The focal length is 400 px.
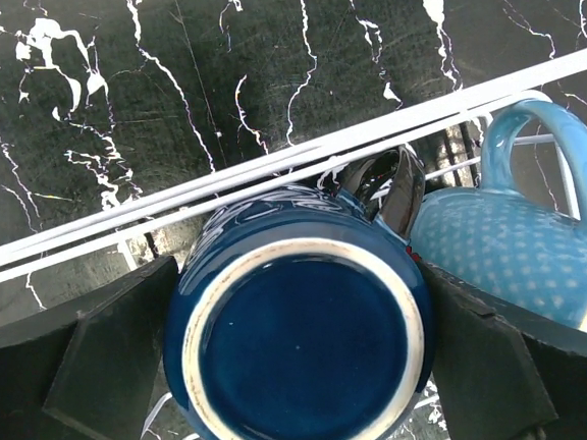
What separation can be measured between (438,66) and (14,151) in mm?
218

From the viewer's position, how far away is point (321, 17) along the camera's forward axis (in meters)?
0.20

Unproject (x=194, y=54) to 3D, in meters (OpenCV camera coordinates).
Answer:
(-0.048, -0.081, 0.194)

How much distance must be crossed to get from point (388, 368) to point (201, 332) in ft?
0.17

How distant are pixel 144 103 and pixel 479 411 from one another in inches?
7.38

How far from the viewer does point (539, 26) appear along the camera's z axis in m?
0.21

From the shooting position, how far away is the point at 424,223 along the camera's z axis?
0.17 metres

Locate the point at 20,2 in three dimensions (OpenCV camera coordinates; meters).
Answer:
(-0.125, -0.100, 0.183)

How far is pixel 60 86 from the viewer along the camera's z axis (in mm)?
191

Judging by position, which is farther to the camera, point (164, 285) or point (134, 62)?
point (134, 62)

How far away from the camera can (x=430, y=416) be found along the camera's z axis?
0.24 metres

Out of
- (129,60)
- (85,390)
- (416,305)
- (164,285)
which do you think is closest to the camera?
(85,390)

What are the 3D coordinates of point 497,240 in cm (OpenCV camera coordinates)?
(7.0, 0.7, 13.3)

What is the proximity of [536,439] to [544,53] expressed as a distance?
0.684ft

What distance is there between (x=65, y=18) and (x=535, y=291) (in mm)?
223

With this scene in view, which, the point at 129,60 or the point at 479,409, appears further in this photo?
the point at 129,60

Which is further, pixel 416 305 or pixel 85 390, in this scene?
pixel 416 305

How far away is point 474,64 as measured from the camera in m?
0.21

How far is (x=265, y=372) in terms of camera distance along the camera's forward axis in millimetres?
112

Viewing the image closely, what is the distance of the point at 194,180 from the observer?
0.20m

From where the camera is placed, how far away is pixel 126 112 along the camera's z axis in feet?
0.64

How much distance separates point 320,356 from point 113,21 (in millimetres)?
179

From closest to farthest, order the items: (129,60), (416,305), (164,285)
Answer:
(416,305) → (164,285) → (129,60)
